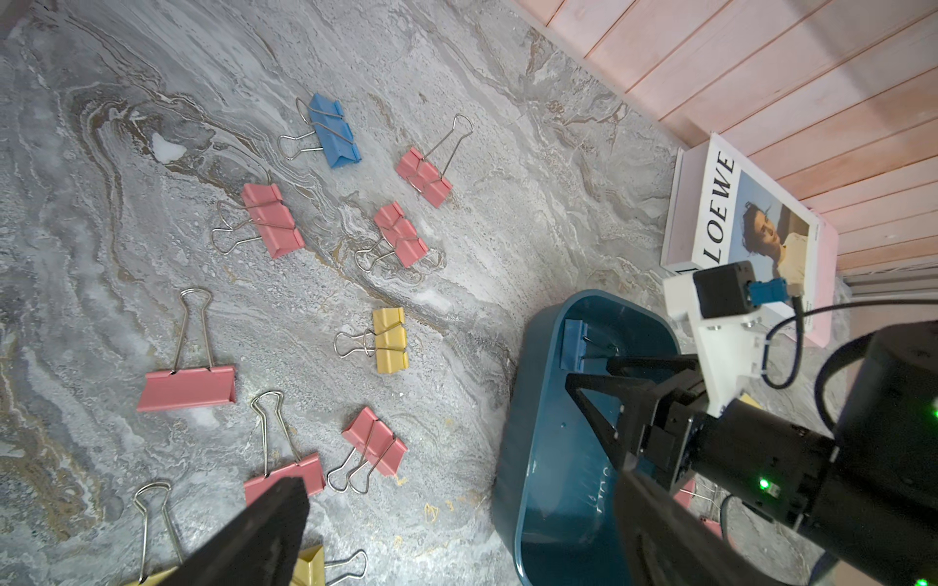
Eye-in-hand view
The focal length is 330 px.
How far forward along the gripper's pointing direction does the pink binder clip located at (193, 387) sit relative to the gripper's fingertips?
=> approx. 0.113 metres
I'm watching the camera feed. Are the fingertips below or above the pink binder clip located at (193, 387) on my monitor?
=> below
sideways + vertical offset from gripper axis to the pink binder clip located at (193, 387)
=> 0.182 metres to the left; 0.063 metres down
